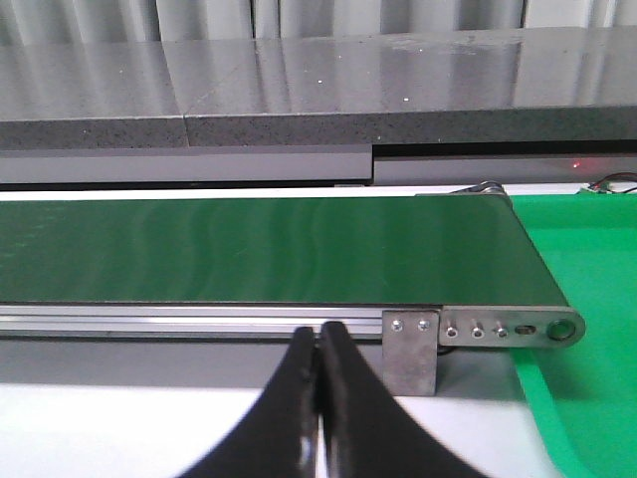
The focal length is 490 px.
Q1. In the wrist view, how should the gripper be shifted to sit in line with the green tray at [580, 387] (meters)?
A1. The move is 0.165 m to the right and 0.136 m down.

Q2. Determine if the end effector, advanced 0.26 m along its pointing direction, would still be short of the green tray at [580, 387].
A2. no

